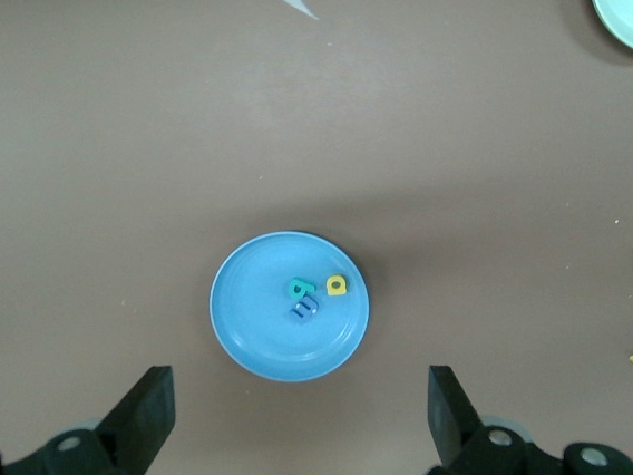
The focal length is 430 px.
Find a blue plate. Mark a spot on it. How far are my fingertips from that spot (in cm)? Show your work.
Where the fingertips would meet: at (302, 375), depth ≈ 16.4 cm
Blue plate: at (278, 347), depth ≈ 56.4 cm
Ahead = object depth − fingertip depth = 56.4 − 16.4 = 40.0 cm
Right of the fingertips ≈ -5.8 cm
Down from the fingertips ≈ 11.4 cm
Distance = √(ahead² + right² + down²) = √(40.0² + (-5.8)² + 11.4²) = 42.0 cm
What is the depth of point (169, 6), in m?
0.495
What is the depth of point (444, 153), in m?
0.529
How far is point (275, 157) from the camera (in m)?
0.528
